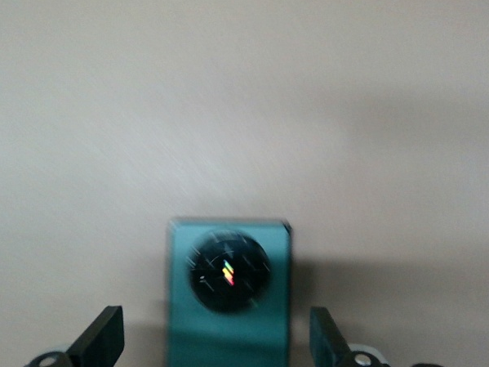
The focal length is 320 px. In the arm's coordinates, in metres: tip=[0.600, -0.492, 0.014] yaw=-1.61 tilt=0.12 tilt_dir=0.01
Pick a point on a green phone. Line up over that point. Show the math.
Green phone: pixel (228, 337)
Where the gripper would land: (218, 305)
Error right in the picture: about 0.005 m
Error up in the picture: about -0.019 m
Picture right, in the arm's axes = (cos(yaw), sin(yaw)) = (cos(-1.61), sin(-1.61)) = (-0.039, -0.999)
Picture up, in the arm's axes = (-sin(yaw), cos(yaw)) = (0.999, -0.039)
Move = error right * picture right + error up * picture up = 0.005 * (-0.039, -0.999) + (-0.019) * (0.999, -0.039) = (-0.019, -0.004) m
Target = tip + move = (0.600, -0.492) + (-0.019, -0.004) = (0.581, -0.496) m
Length of the move = sqrt((-0.019)^2 + (-0.004)^2) = 0.019 m
Lined up to begin with (within 0.02 m)? 0.019 < 0.02, so yes
